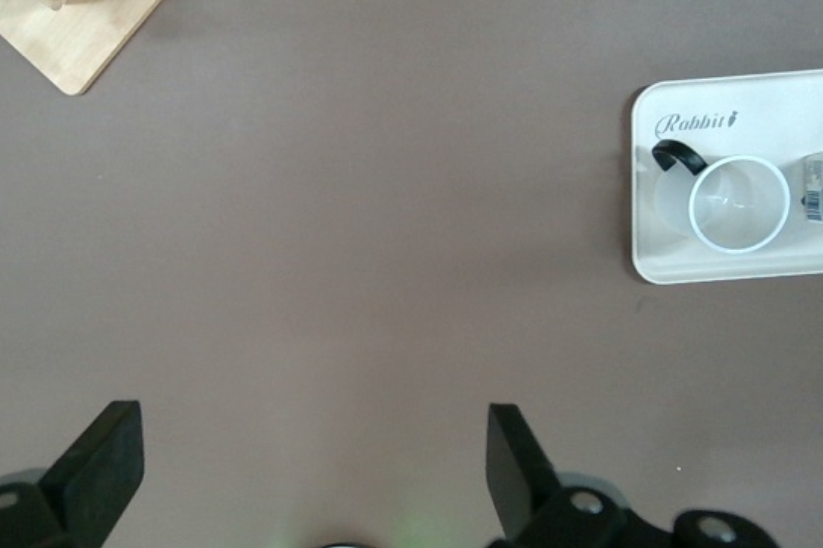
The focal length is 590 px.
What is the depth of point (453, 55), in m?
0.63
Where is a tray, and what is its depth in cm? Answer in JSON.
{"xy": [772, 117], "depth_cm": 62.6}
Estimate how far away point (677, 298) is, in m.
0.66
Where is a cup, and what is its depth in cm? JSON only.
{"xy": [731, 203], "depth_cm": 63.4}
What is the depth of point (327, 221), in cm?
65.9
